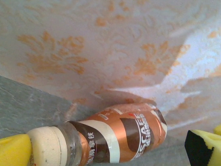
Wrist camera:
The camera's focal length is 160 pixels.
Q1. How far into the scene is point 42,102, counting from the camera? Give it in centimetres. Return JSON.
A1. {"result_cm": 14}

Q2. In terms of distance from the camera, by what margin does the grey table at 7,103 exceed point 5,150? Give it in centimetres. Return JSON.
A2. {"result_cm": 4}

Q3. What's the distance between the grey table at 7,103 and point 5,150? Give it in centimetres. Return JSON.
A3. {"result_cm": 5}

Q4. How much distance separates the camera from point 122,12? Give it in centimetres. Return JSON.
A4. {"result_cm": 10}

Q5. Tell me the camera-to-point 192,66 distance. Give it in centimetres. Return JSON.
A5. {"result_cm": 16}

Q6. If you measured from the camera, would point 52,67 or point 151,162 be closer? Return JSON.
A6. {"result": "point 52,67"}

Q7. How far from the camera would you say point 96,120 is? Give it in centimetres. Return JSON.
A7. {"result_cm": 13}

